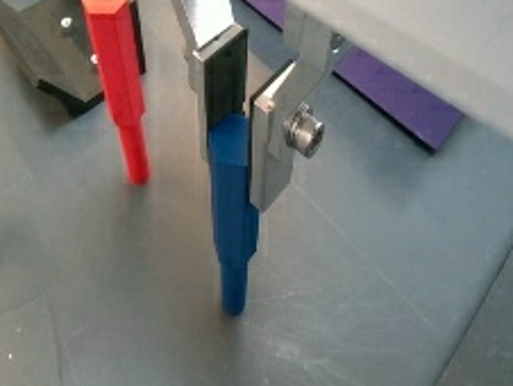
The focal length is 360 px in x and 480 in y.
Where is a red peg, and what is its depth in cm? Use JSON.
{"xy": [107, 12], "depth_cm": 16.8}
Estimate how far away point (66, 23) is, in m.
0.312
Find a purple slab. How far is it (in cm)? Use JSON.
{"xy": [411, 105], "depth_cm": 27.7}
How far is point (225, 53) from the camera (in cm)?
13.7
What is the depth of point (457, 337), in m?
0.213
